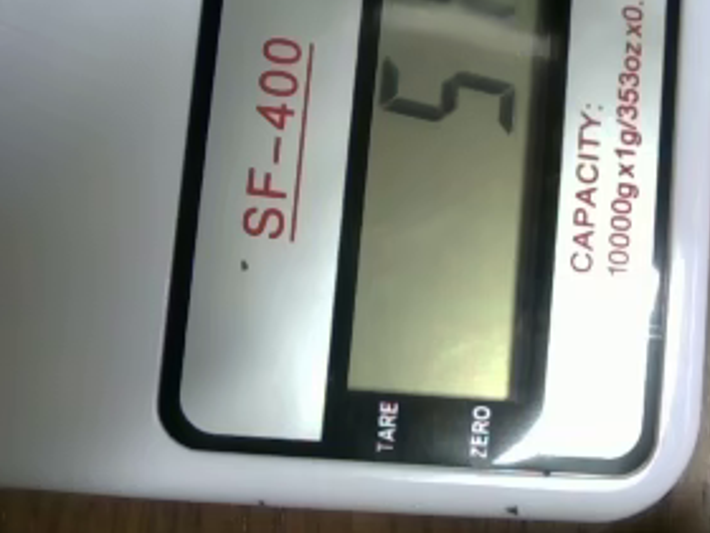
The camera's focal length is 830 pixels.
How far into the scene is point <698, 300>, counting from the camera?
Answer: about 0.097 m
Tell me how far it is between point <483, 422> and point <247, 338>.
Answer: about 0.028 m
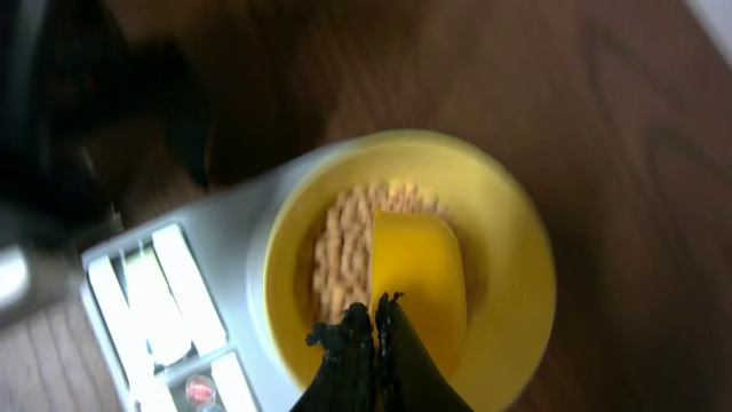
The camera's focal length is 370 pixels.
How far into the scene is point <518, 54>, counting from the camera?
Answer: about 0.272 m
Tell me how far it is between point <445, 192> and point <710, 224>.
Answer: about 0.240 m
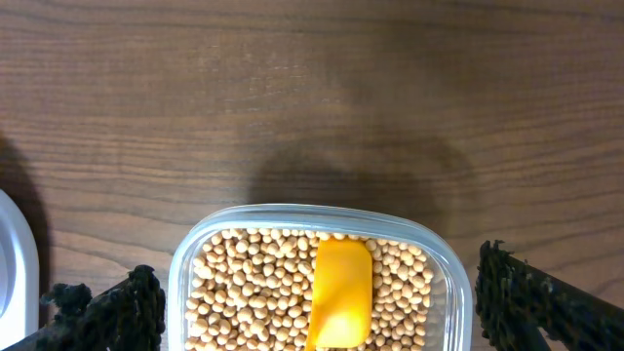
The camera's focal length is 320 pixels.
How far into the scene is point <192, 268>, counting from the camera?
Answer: about 0.176 m
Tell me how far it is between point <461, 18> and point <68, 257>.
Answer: about 0.352 m
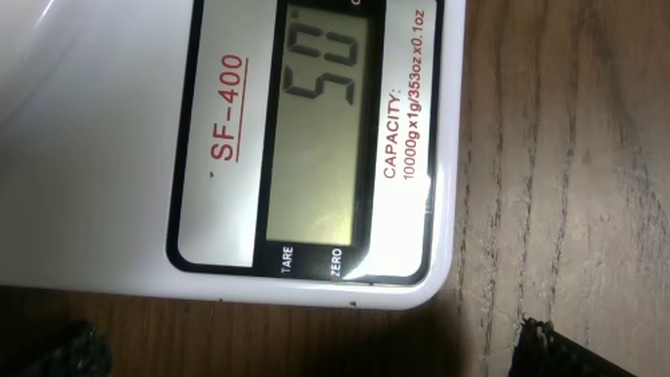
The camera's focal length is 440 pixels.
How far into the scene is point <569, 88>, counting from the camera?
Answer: about 0.124 m
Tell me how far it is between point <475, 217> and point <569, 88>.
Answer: about 0.046 m
